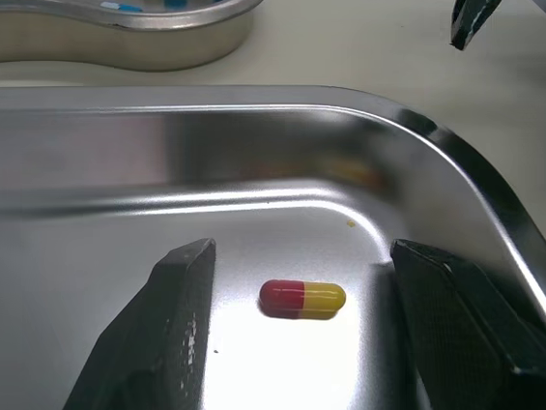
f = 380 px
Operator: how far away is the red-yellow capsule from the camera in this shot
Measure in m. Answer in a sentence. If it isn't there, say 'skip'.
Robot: From the lens, the red-yellow capsule is about 0.094 metres away.
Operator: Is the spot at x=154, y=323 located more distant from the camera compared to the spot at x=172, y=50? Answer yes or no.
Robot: no
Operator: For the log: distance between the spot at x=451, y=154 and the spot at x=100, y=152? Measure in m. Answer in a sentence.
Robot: A straight line from the spot at x=451, y=154 to the spot at x=100, y=152 would be 0.095 metres long.
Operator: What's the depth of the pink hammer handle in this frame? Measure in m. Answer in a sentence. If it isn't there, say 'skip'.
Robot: skip
